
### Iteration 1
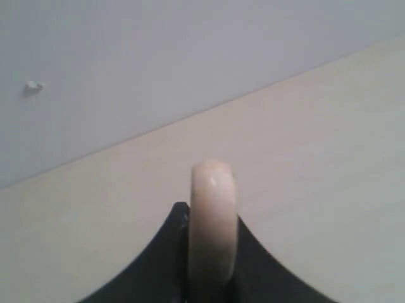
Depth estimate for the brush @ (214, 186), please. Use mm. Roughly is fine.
about 80mm
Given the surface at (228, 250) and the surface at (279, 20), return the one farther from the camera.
the surface at (279, 20)

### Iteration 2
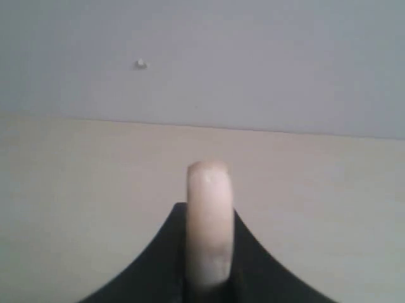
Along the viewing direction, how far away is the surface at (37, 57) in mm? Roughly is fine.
about 580mm

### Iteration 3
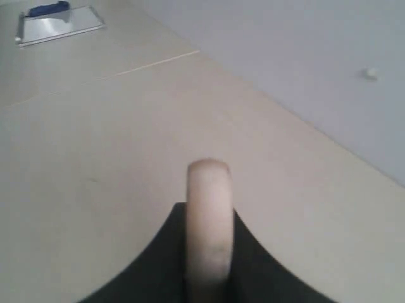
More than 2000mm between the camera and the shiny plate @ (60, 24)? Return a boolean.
false
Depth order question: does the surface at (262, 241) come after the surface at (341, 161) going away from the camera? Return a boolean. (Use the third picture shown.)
false
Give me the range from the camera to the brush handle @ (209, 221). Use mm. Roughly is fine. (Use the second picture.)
about 81mm
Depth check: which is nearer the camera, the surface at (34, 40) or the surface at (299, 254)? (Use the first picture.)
the surface at (299, 254)
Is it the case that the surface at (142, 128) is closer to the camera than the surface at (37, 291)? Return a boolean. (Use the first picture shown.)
false
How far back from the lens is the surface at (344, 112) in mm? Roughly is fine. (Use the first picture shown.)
about 400mm
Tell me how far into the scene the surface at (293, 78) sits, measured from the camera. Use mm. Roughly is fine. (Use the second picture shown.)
about 450mm
